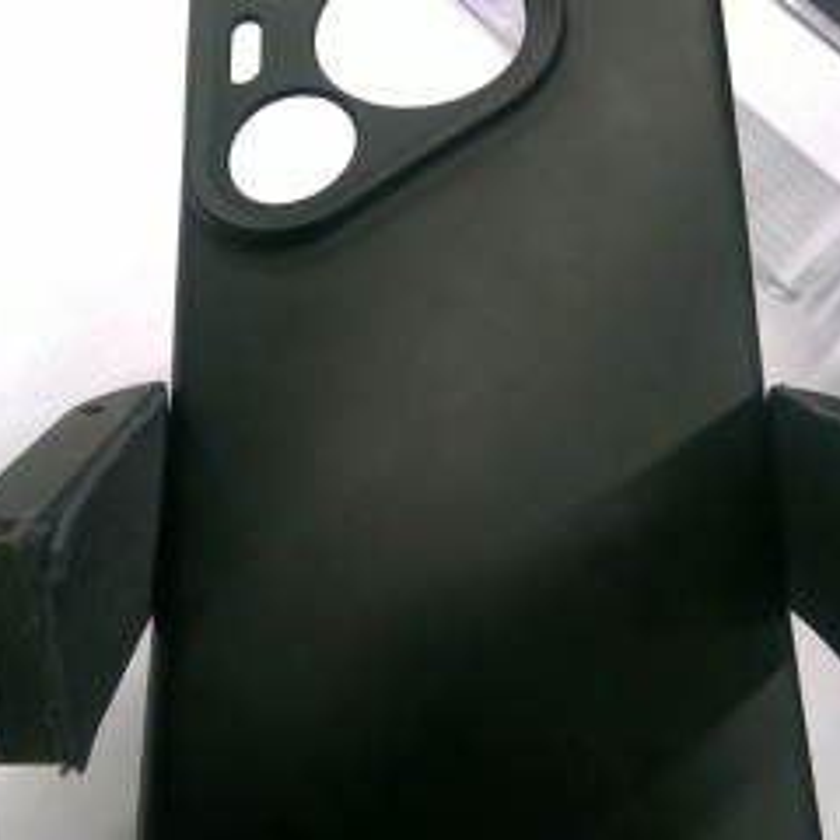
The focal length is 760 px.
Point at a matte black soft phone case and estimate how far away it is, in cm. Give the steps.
Location: (474, 638)
Opposite edges: (173, 420), (761, 420)
Apparent size = 761 - 173 = 588 px
Actual size ≈ 7.3 cm
Distance from the camera = focal length · actual size / apparent size = 760 · 7.3 / 588 = 9.4 cm
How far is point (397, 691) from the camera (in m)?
0.088
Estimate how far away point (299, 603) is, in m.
0.091
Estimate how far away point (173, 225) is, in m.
0.204
